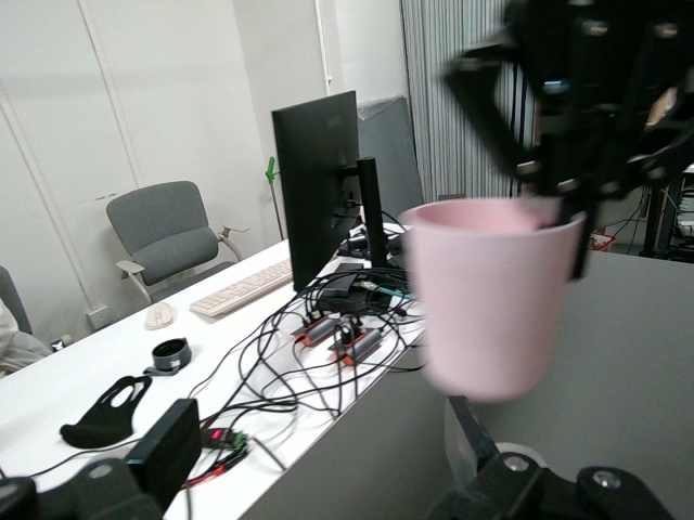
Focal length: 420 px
[INFO] spatial distance the black monitor at (x=316, y=183) to the mouse at (x=159, y=316): 55.4 cm
[INFO] spatial distance the point at (x=296, y=299) to the point at (x=130, y=376): 39.4 cm
[INFO] spatial distance the point at (x=30, y=66) to the point at (x=617, y=26): 216.4 cm
[INFO] spatial distance the point at (x=265, y=354) to the point at (x=246, y=179): 192.6 cm
[INFO] viewer distance to the mouse at (x=159, y=316): 104.3 cm
[INFO] the point at (x=265, y=354) distance to camera: 85.6 cm
[INFO] farther-by the point at (x=130, y=376) vs the point at (x=617, y=26): 65.4 cm
